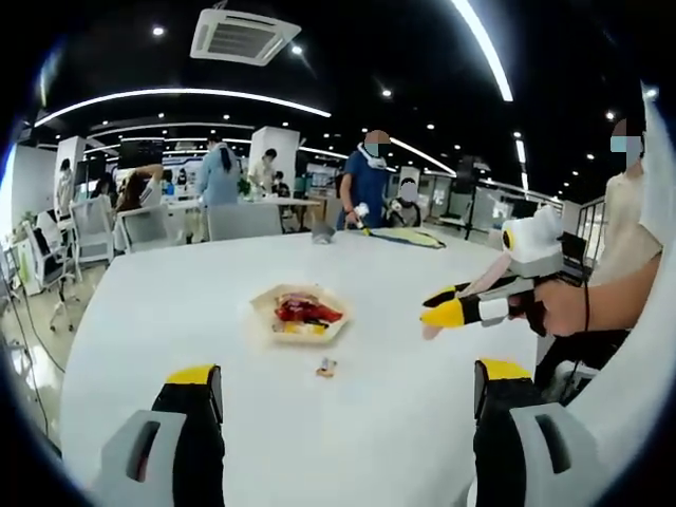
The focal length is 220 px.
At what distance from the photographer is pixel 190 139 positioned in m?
4.65

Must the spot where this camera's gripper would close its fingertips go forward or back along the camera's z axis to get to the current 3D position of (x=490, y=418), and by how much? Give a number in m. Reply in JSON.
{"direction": "back", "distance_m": 0.070}

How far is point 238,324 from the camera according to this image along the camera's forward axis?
1.339ft

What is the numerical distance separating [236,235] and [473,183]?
6.992 ft

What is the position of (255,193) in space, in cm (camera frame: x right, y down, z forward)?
(-130.0, -99.1, 300.8)

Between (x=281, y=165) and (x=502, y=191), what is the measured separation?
6037mm

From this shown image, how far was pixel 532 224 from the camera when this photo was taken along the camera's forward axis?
0.17 m

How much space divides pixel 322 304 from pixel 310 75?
391.1 centimetres

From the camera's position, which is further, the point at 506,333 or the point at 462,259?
the point at 462,259

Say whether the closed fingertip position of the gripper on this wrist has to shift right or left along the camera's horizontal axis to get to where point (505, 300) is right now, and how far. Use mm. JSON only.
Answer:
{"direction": "right", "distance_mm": 169}

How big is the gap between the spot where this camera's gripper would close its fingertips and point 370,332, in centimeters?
34.4

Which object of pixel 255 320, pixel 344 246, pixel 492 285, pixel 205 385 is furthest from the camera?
pixel 344 246

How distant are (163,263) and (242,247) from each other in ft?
1.16

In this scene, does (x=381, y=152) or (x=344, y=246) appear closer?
(x=344, y=246)

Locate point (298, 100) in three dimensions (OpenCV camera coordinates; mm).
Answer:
(-921, -3267, 3644)

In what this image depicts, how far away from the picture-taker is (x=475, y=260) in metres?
1.16

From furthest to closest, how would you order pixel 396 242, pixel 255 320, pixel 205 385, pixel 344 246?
pixel 396 242, pixel 344 246, pixel 255 320, pixel 205 385

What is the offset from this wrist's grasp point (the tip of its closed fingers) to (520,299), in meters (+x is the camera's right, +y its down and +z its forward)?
(0.191, -0.010, 0.057)

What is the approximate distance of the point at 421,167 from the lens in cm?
554.8

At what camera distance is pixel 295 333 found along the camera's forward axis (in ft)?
1.25

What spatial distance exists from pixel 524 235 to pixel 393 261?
753mm

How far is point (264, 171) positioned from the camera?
3637 millimetres

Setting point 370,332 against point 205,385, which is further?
point 370,332

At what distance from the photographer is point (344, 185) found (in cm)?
155.3

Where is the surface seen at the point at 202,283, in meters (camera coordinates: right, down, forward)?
(-0.397, 0.062, 0.538)

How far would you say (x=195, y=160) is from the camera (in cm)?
495.1

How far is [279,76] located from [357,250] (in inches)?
144.29
